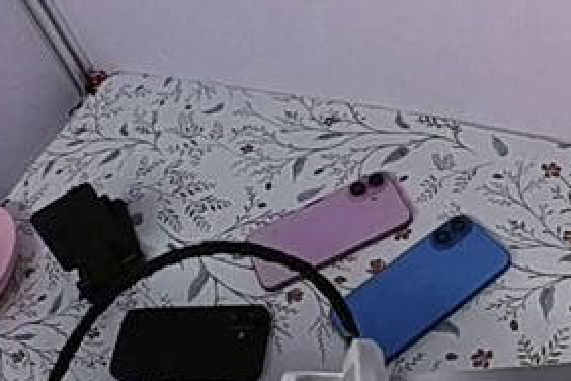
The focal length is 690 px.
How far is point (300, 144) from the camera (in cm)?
70.4
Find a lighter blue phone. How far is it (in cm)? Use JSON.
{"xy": [442, 272], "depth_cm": 56.0}
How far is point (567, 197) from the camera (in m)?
0.58
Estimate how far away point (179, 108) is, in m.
0.79
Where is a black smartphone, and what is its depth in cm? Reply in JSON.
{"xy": [199, 345], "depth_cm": 57.0}
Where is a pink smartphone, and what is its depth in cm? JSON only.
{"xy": [367, 211], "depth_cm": 61.8}
